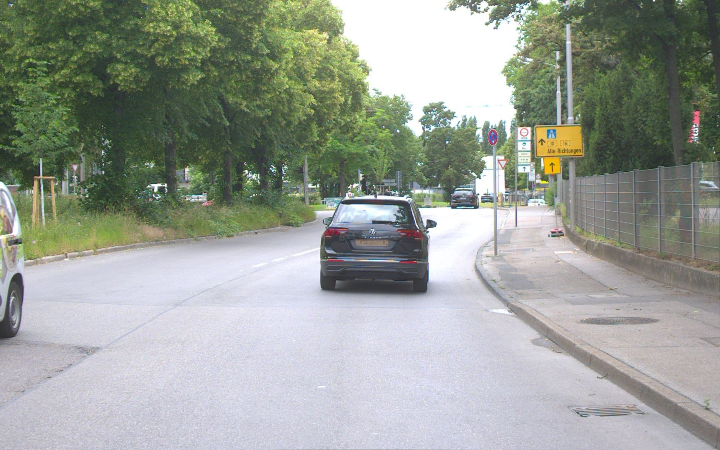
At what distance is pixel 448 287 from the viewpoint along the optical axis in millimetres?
22989

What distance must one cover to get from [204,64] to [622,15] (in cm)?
1785

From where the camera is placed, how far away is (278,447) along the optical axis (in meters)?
7.94

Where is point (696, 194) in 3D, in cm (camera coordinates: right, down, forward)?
(530, -40, 2010)

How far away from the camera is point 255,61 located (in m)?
42.0

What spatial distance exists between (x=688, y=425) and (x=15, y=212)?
8.10 metres

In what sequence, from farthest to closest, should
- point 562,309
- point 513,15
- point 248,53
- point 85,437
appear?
1. point 248,53
2. point 513,15
3. point 562,309
4. point 85,437

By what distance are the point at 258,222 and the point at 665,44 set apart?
3217 centimetres

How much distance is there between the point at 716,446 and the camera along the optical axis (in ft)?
26.1

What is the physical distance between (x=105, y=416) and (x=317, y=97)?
157 feet

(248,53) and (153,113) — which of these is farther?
(153,113)

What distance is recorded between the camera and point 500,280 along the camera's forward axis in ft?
77.1

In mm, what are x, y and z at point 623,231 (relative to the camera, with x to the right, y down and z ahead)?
(5823, 245, 28086)

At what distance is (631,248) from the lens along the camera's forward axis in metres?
25.8

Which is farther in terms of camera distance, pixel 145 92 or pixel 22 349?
pixel 145 92

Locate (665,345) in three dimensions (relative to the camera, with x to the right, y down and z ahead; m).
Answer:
(2.99, 1.21, 12.48)

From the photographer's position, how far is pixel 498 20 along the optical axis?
26.6 m

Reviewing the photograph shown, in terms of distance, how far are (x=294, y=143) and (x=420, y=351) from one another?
54.6 meters

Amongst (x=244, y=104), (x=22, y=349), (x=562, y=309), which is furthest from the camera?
(x=244, y=104)

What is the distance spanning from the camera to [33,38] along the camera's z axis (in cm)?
3965

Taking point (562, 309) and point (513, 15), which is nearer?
point (562, 309)

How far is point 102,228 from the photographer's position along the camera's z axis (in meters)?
34.9

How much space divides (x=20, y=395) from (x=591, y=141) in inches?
1237
